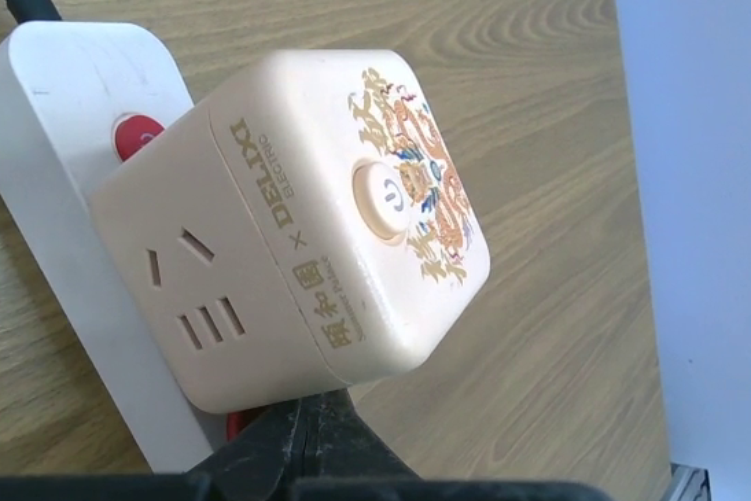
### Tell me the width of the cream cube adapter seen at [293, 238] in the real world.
about 68mm

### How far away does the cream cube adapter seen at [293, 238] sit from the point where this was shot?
about 84mm

